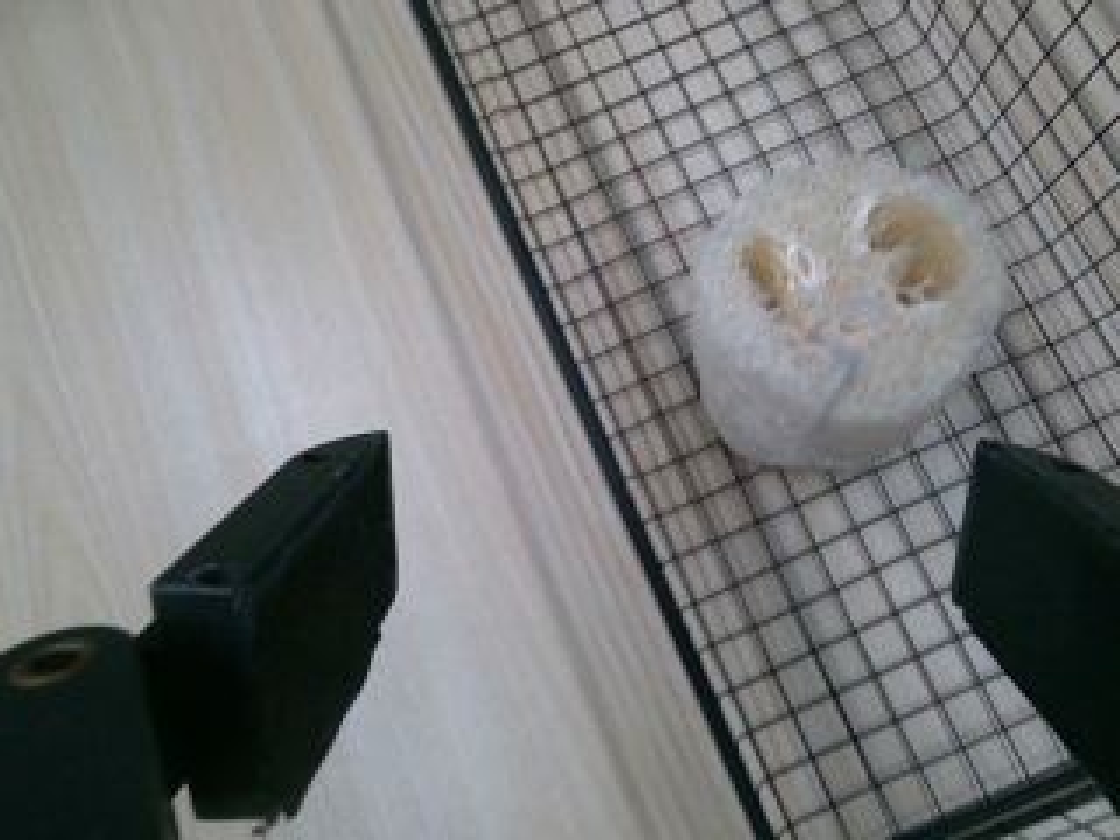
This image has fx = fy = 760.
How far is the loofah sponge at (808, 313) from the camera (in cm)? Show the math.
Actual size: about 5.9 cm
Edges: (694, 313), (999, 313)
Size in the image = 999 - 694 = 305 px
Depth = focal length * actual size / size in the image = 760 * 5.9 / 305 = 14.7 cm
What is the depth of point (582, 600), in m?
0.223
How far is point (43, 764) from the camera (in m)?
0.050
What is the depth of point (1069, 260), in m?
0.229
